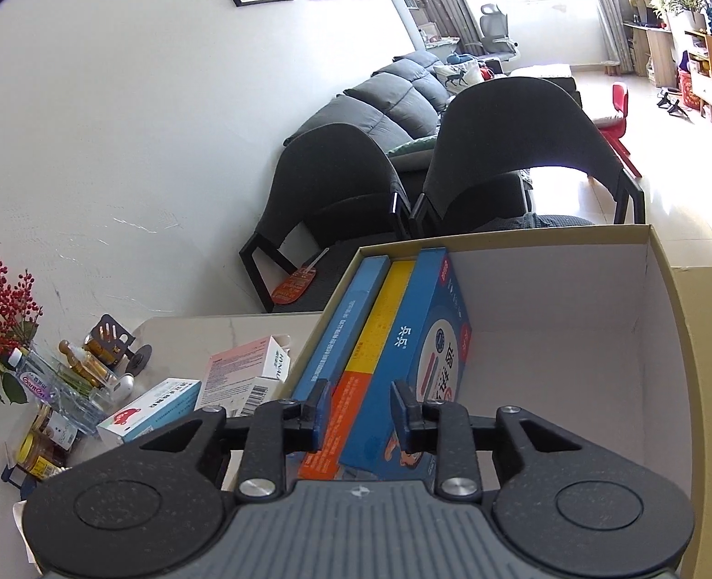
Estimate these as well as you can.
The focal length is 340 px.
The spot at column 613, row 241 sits 7.6in from the camera.
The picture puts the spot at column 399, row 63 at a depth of 83.0in.
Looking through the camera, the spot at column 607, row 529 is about 1.4in away.
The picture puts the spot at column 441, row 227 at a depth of 32.2in.
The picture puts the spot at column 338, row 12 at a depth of 65.8in.
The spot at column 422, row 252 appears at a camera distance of 10.5in.
